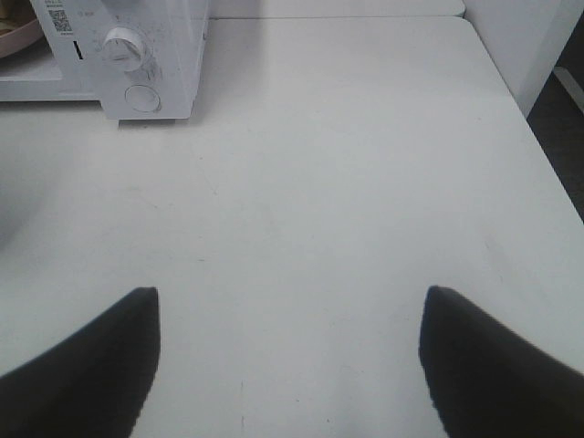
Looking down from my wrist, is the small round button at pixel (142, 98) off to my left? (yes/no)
yes

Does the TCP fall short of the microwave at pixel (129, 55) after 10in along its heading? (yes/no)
yes

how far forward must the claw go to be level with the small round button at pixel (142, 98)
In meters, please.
Still 0.397m.

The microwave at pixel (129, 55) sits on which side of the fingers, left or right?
I'd say left.

